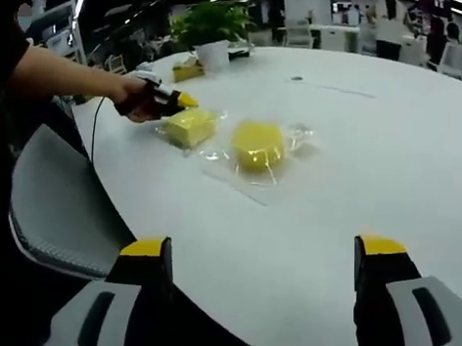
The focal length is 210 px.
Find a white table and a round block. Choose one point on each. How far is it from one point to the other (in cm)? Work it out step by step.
White table: pixel (378, 163), depth ~ 28.1 cm
Round block: pixel (257, 145), depth ~ 29.1 cm
Gap across the image ~ 18.5 cm
Depth gap = 29.1 - 28.1 = 1.0 cm
Straight-line distance = sqrt(gap across the image**2 + depth gap**2) = sqrt(18.5**2 + 1.0**2) = 18.5 cm
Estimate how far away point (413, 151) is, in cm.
28.9
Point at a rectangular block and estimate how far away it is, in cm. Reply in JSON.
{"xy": [189, 126], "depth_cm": 35.9}
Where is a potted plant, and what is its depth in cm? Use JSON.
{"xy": [209, 23], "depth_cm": 71.8}
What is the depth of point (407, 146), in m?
0.303
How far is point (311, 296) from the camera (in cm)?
15.0
